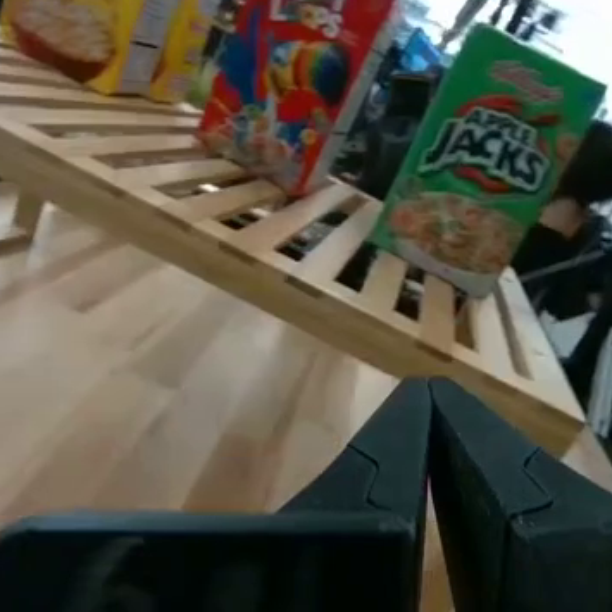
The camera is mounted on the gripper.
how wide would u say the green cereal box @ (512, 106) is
It's about 0.073 m across.
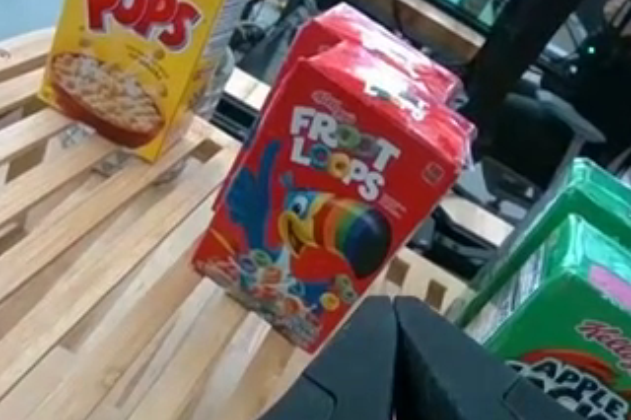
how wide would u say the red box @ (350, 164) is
It's about 0.073 m across.
